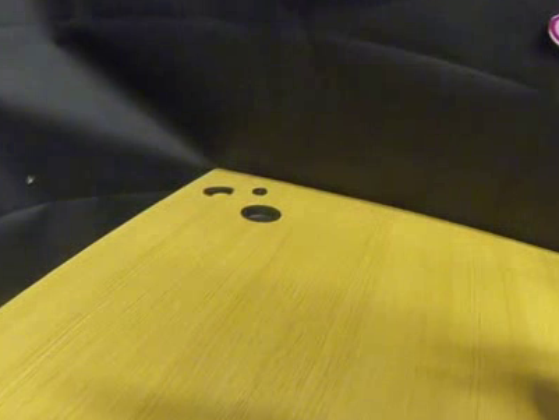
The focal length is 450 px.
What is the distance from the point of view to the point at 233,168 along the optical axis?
70.0 cm

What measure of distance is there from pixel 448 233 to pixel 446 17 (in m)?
0.348

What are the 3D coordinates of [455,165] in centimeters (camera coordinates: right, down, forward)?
(23.5, -7.6, 57.2)

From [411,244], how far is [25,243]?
1.931 ft

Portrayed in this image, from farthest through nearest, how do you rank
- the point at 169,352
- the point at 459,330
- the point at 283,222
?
1. the point at 283,222
2. the point at 459,330
3. the point at 169,352

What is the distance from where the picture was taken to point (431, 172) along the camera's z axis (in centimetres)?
59.1

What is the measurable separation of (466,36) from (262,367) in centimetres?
47.3

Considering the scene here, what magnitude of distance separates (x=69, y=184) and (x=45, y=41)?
26.7 cm

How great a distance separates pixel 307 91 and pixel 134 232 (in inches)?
12.01

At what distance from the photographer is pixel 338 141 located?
617 millimetres

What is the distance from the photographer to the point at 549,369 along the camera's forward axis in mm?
356

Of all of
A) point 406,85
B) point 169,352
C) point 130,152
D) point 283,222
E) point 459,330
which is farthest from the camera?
point 130,152

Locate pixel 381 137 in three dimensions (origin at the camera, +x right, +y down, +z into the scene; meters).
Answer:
(0.135, -0.115, 0.590)

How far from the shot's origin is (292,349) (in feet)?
1.182

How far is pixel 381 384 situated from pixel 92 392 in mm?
229

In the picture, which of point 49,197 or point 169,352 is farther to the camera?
point 49,197

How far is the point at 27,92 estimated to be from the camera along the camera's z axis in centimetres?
57.9

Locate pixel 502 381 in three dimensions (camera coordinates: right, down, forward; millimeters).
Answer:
(203, 167, 337)

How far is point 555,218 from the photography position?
1.812ft

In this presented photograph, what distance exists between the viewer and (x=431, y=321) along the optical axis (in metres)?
0.418

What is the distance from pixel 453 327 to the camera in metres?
0.411

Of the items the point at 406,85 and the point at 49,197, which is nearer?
the point at 406,85

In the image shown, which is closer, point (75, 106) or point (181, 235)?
point (181, 235)
